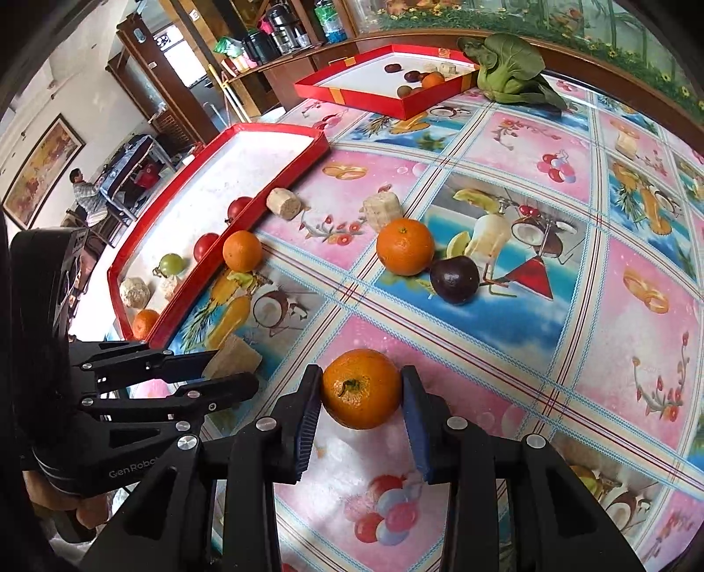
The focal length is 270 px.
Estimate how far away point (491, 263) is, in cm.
16.0
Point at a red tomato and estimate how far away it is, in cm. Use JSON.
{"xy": [206, 241], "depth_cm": 21.4}
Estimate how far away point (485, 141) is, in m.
0.213
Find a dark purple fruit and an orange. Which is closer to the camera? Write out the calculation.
Dark purple fruit: at (453, 276), depth ≈ 14.2 cm
Orange: at (360, 390), depth ≈ 9.8 cm
Depths: 9.8 < 14.2
Closer: orange
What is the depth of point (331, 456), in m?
0.136
